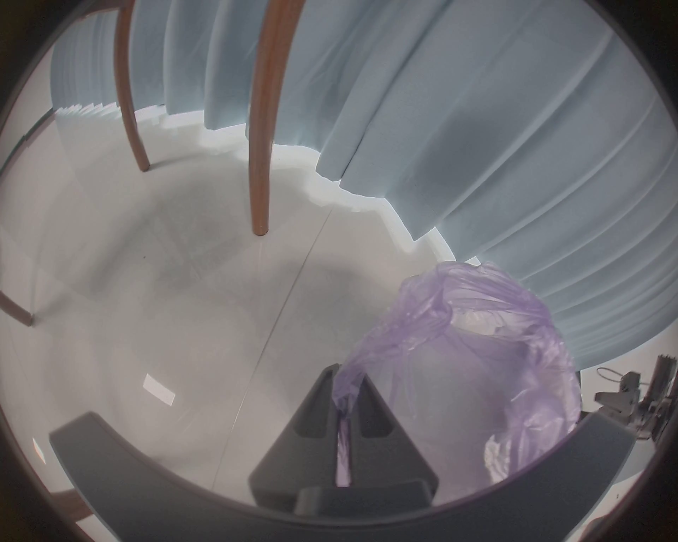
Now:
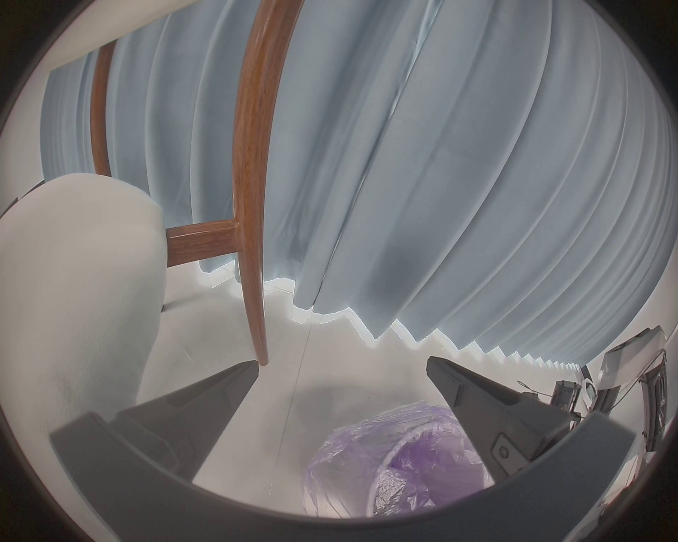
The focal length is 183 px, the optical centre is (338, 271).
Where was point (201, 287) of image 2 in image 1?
[202, 148]
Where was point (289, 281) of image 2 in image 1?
[313, 153]
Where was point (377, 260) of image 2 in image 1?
[438, 131]
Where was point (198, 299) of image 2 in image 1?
[194, 159]
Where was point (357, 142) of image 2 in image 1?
out of view
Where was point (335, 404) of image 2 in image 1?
[353, 308]
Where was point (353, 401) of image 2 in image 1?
[376, 309]
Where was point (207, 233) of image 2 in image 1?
moved
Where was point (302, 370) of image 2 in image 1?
[313, 253]
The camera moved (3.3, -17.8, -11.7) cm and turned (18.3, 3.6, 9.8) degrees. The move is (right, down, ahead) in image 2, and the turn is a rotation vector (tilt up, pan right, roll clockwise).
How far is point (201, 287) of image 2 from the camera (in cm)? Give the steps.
Match in image 1: (202, 148)
Lens distortion: too large to triangulate
Estimated depth: about 49.6 cm
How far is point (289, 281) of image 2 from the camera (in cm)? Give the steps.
Match in image 1: (313, 153)
Lens distortion: too large to triangulate
Estimated depth: about 62.1 cm
